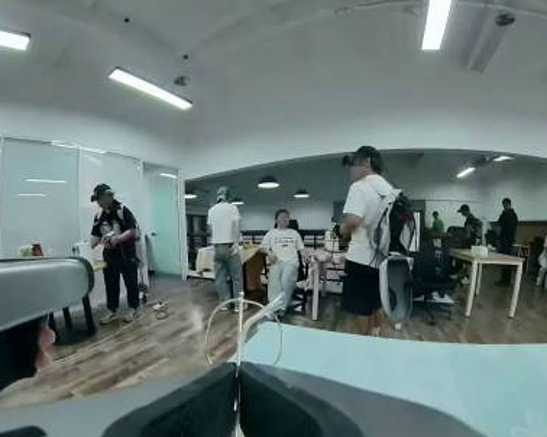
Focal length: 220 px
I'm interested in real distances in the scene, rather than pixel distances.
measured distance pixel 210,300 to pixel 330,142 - 2.9 m.
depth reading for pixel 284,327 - 0.6 m.
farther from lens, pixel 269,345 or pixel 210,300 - Pixel 210,300.
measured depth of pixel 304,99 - 3.4 m.
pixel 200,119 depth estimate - 4.2 m.
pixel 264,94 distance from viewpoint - 3.6 m.
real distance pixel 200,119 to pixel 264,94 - 1.4 m.
